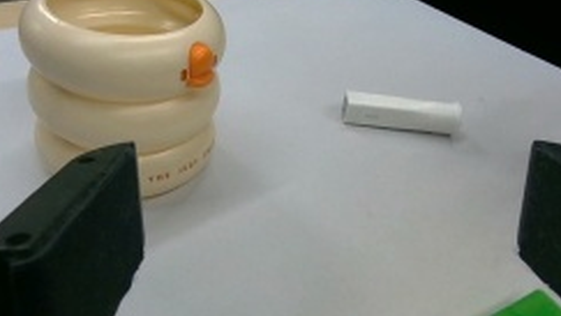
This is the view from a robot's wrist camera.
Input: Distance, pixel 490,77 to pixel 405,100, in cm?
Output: 16.4
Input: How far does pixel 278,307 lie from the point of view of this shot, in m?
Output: 0.246
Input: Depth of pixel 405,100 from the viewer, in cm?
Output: 37.9
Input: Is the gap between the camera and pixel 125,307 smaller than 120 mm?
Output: No
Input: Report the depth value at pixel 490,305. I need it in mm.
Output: 268
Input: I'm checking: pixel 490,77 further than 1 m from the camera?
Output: No
